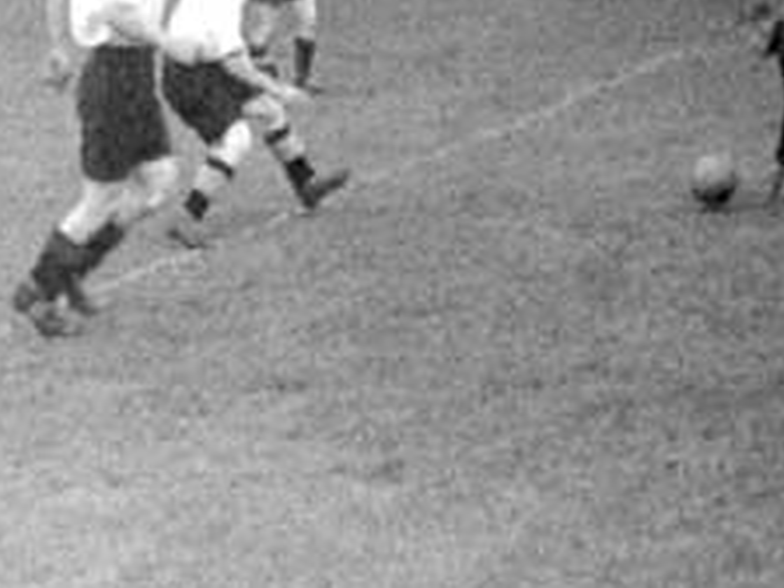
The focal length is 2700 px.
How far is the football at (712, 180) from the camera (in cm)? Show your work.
Endpoints: (715, 152), (715, 208)
True span ≈ 27.7 cm
Apparent span = 208 - 152 = 56 px
Distance from the camera = focal length * true span / apparent span = 2700 * 27.7 / 56 = 1335.5 cm
